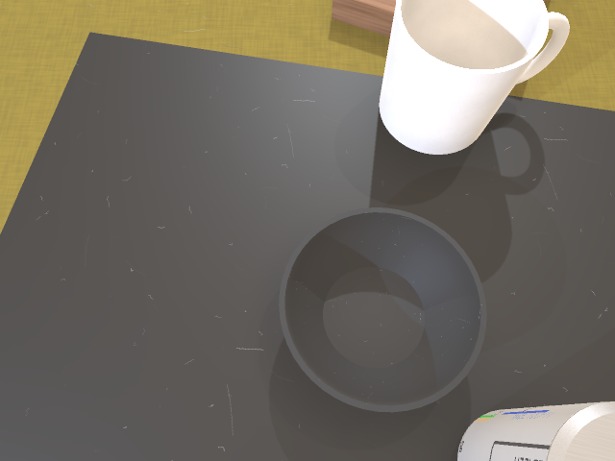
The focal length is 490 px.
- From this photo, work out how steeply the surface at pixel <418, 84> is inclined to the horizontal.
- 88 degrees
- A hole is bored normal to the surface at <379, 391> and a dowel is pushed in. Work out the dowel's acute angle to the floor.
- 34 degrees
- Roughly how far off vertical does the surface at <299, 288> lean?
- 31 degrees
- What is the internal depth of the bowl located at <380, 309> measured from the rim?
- 0.038 m
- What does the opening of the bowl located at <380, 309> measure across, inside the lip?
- 0.114 m
